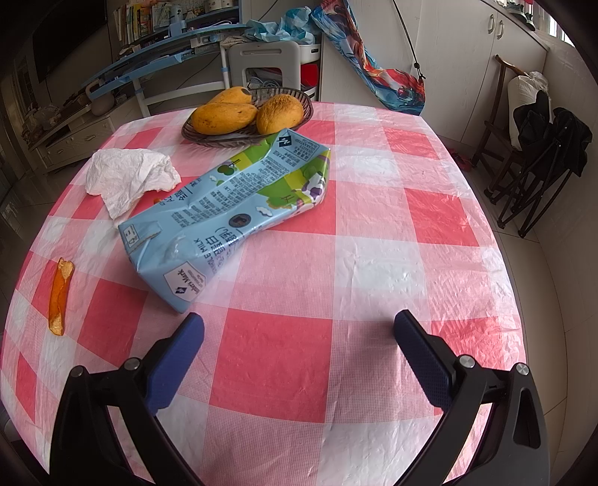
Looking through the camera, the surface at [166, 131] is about 23 centimeters away.
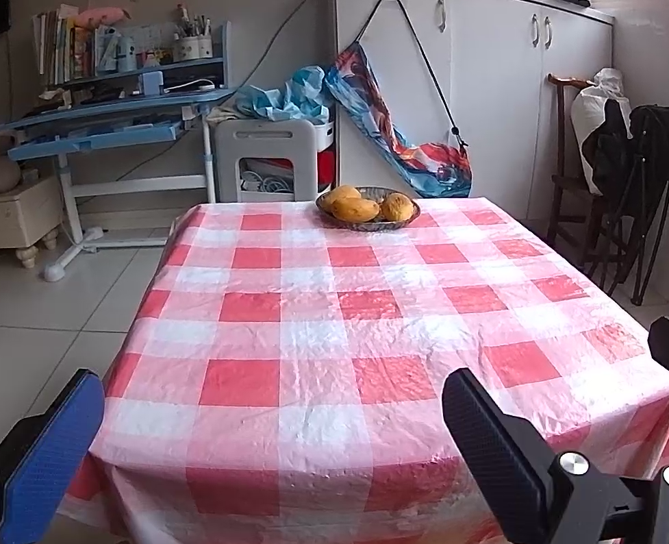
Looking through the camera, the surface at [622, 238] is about 130 centimeters away.
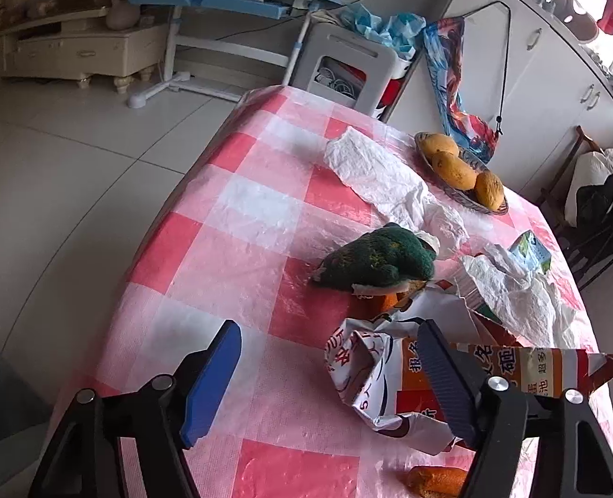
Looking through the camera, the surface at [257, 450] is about 10 centimeters away.
